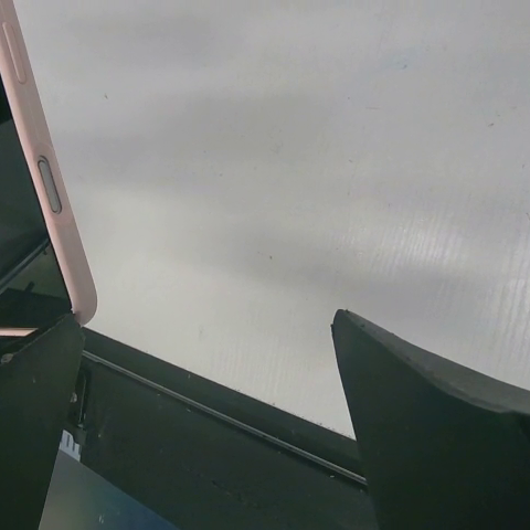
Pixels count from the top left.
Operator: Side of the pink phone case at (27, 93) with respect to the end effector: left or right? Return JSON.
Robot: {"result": "left"}
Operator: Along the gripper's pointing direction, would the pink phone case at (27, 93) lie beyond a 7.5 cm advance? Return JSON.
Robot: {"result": false}
